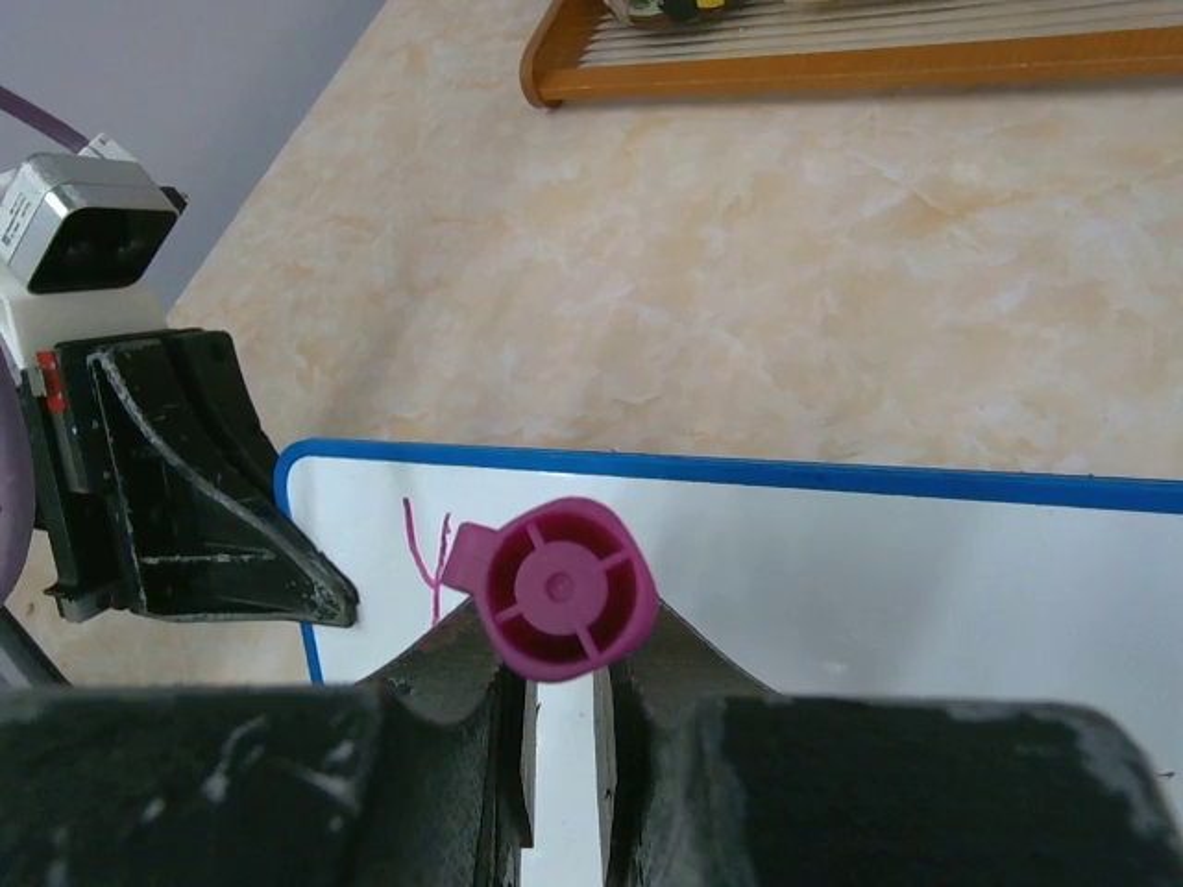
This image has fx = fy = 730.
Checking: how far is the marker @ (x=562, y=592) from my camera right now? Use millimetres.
about 75 mm
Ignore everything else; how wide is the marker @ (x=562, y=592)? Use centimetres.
about 1.7 cm
